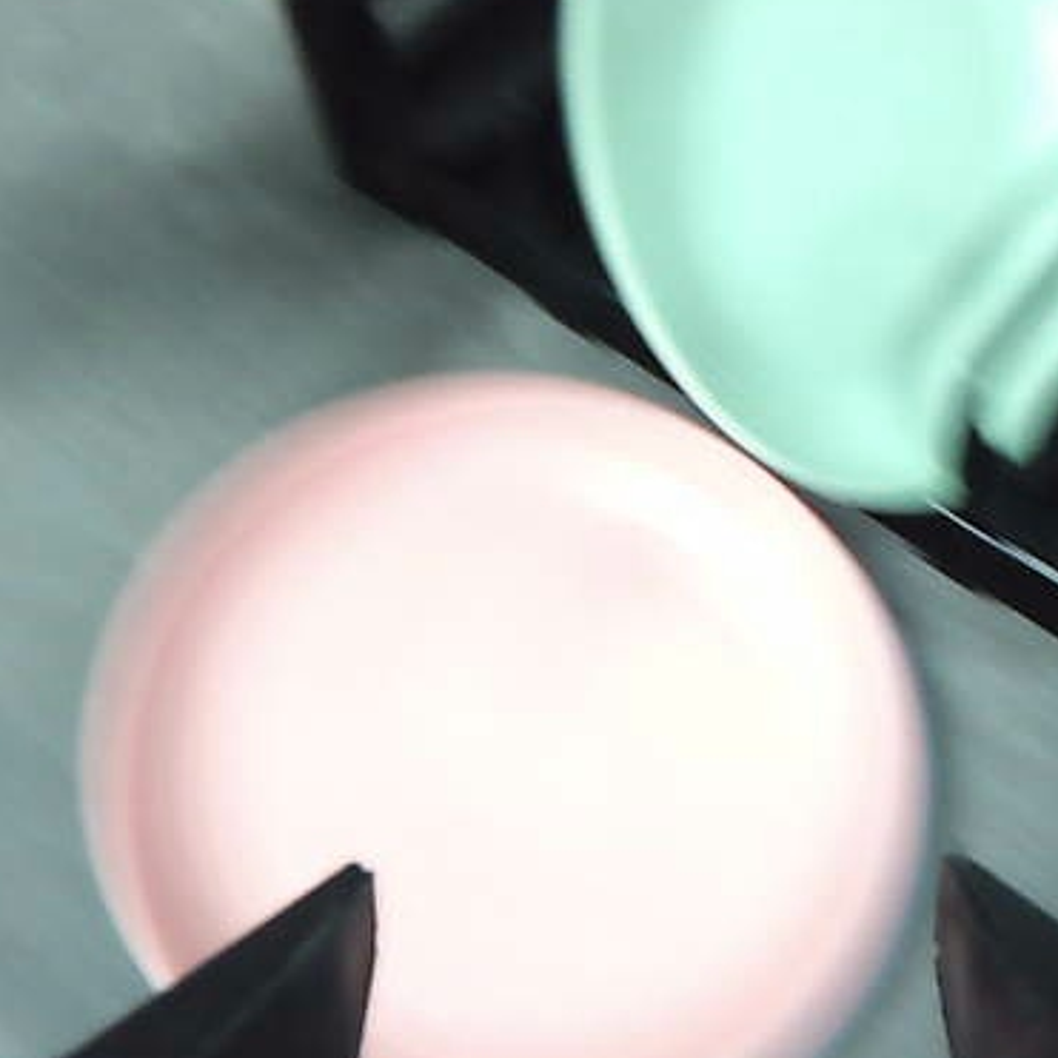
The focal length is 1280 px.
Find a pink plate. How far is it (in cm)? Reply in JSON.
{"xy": [517, 771], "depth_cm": 34.7}
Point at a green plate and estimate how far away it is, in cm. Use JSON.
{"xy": [862, 175], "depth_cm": 36.0}
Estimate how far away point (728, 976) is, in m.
0.319
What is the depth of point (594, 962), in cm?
32.4
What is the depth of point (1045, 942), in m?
0.101
